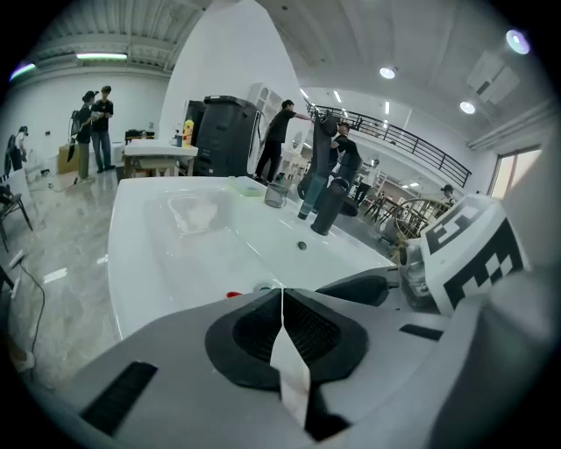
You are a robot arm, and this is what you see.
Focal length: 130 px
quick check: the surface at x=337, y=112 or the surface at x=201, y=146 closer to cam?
surface at x=201, y=146

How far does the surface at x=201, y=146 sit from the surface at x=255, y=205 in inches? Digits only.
56.3

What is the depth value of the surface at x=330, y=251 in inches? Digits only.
10.3

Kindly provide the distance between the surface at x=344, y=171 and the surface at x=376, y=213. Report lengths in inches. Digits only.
151.2

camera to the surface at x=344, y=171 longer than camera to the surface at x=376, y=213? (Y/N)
N

